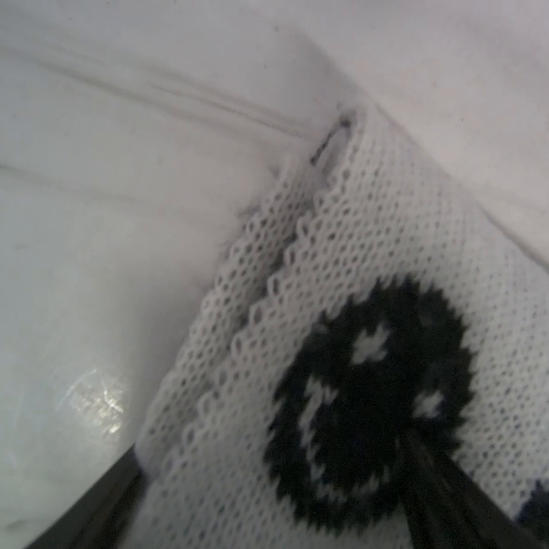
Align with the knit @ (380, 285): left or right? right
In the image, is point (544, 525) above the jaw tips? no
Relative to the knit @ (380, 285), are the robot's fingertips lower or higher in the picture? lower
